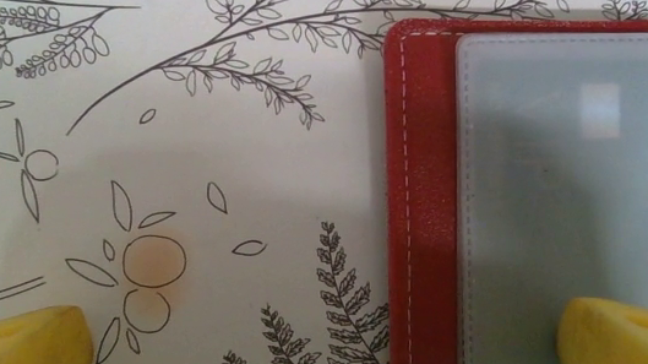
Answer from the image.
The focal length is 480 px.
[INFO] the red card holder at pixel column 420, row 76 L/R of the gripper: right
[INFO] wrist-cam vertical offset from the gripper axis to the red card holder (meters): 0.04 up
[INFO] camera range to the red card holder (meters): 0.10
